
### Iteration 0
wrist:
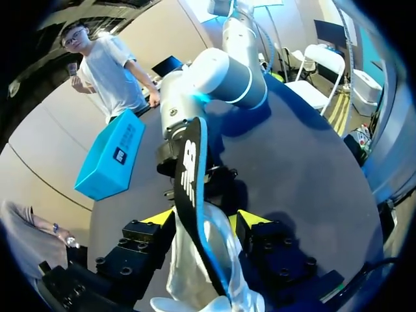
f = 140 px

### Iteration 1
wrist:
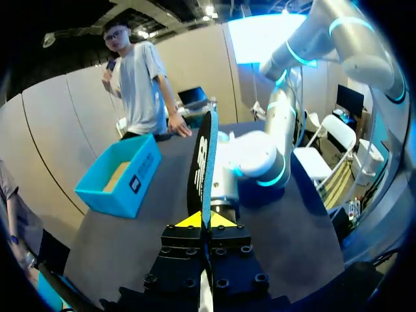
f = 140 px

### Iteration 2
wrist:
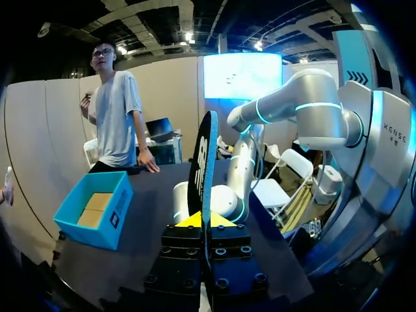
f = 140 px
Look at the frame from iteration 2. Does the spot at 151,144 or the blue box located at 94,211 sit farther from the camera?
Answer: spot at 151,144

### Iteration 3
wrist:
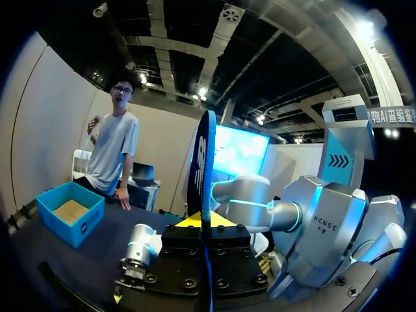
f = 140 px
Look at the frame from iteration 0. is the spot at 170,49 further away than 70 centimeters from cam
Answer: Yes
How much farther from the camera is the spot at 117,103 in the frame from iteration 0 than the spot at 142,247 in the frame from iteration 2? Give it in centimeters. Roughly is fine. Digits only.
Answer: 35
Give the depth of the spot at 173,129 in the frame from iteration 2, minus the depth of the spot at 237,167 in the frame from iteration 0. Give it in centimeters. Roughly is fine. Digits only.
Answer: 187
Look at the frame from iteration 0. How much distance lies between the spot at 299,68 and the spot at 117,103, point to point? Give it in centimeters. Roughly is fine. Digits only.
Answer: 197
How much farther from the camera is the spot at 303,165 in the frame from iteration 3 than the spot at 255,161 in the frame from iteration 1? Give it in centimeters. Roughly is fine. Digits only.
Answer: 203
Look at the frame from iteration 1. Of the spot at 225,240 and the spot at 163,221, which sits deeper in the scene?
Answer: spot at 163,221
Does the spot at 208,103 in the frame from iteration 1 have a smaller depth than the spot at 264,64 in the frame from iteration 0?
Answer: No
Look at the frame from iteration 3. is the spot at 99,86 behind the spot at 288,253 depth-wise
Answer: Yes
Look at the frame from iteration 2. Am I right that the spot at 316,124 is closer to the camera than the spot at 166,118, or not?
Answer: Yes
